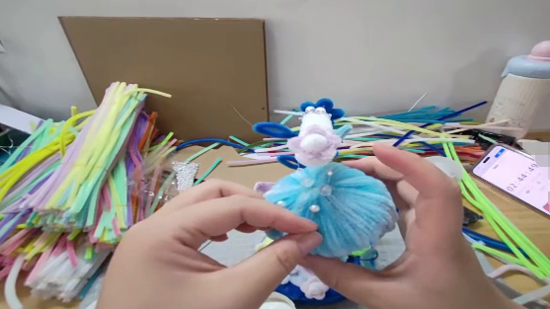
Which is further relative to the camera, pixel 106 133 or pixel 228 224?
pixel 106 133

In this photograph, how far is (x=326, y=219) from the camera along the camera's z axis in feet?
0.54

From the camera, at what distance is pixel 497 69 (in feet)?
1.74

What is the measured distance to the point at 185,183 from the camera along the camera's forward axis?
0.50m

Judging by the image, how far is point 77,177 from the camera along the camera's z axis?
15.25 inches

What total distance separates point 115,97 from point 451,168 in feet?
1.73

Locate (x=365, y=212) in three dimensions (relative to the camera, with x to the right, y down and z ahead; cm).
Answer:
(4.8, 4.0, 16.2)

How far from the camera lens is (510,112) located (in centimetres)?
50.1

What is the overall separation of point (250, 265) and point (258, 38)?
1.478 feet

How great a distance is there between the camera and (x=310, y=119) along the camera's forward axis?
0.20 meters

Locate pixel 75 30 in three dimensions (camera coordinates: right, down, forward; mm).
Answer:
(-303, -251, 494)

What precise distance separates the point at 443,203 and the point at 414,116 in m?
0.48

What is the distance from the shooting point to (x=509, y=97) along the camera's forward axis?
1.603 ft

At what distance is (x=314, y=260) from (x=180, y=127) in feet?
1.60

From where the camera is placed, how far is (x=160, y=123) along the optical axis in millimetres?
594

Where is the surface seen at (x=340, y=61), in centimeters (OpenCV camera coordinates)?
(11.1, -20.8, 51.9)

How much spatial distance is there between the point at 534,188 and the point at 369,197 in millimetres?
394

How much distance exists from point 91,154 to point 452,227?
0.42 m

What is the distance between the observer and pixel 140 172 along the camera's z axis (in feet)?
1.52
